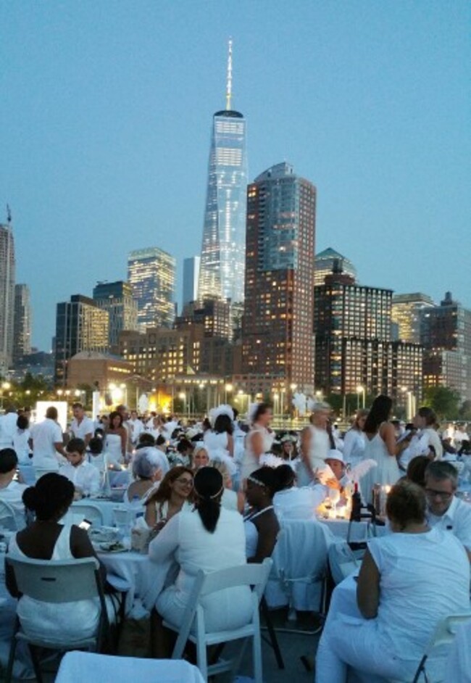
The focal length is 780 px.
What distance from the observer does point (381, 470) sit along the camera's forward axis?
8141 millimetres

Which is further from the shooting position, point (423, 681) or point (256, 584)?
point (256, 584)

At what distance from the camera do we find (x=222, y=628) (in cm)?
457

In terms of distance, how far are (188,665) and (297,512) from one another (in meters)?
4.68

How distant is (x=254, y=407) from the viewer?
9523mm

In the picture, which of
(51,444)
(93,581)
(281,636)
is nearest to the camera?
(93,581)

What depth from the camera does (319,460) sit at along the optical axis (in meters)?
8.56

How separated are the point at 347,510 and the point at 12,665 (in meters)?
3.70

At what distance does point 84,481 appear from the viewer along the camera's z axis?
8.82 meters

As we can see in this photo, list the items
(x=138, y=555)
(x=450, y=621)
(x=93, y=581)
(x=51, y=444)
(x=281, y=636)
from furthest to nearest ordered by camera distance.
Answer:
(x=51, y=444)
(x=281, y=636)
(x=138, y=555)
(x=93, y=581)
(x=450, y=621)

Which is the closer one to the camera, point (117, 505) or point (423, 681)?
point (423, 681)

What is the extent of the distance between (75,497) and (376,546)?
4.05m

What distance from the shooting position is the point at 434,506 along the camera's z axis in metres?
5.03

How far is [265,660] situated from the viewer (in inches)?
221

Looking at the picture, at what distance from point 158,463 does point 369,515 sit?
2396 millimetres

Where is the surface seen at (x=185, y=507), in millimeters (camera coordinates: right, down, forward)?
(-325, 1090, 5105)

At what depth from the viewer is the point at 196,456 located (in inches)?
362

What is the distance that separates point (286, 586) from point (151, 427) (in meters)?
15.6

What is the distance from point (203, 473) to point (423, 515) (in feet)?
4.74

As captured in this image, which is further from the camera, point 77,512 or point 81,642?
point 77,512

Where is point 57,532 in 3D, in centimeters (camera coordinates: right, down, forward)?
(-104, 112, 455)

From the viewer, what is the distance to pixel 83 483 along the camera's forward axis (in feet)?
28.9

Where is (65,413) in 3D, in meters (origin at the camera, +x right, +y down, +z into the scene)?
(-4.47, 1.90, 20.50)
